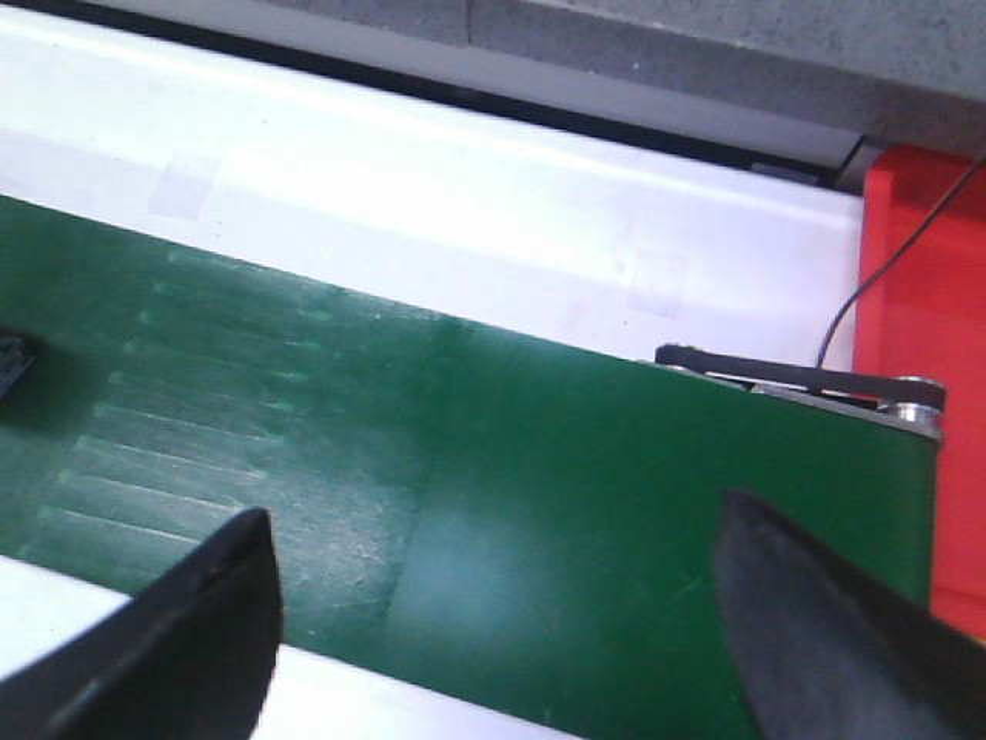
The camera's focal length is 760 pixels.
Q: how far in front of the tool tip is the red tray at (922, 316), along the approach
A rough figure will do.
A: 29 cm
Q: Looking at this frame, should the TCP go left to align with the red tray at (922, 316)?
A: no
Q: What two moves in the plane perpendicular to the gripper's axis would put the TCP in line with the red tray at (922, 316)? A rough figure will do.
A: 23 cm to the right; 5 cm down
